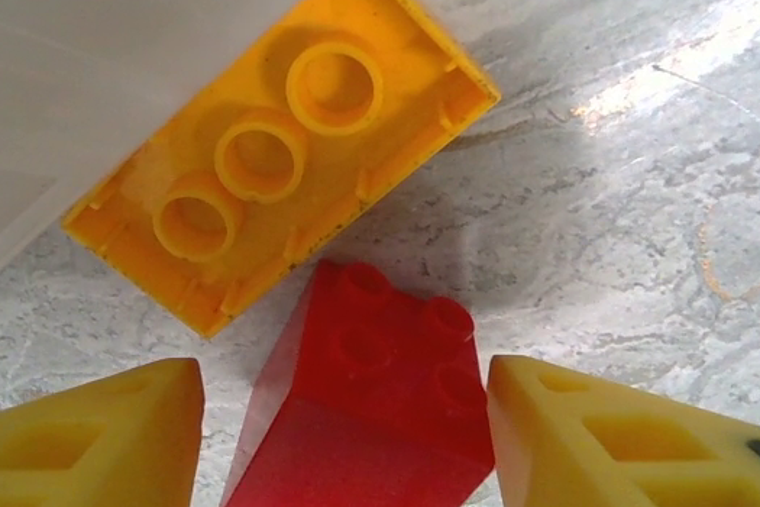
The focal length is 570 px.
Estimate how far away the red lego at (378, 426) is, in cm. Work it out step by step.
Physical span: about 3.0 cm
Opposite edges: (288, 391), (491, 470)
Apparent span = sqrt((491 - 288)^2 + (470 - 391)^2) = 218 px
Distance from the camera = focal length * physical span / apparent span = 570 * 3.0 / 218 = 7.8 cm
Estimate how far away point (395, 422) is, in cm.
7.6
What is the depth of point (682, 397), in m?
0.11
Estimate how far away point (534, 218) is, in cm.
9.6
